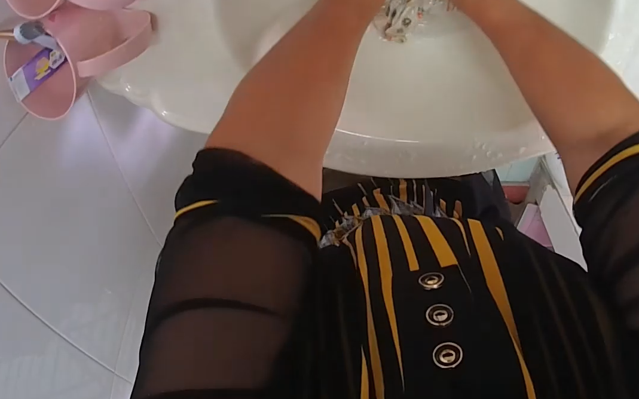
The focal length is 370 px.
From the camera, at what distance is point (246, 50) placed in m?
0.345

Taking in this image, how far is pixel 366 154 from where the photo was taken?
0.399 metres

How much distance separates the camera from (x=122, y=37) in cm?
28.9

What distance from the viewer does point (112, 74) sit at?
0.344 metres

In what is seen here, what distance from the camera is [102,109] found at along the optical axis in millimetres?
412

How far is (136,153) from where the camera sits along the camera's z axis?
50.5 cm

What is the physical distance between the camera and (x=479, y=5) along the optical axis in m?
0.288

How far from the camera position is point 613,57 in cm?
28.8
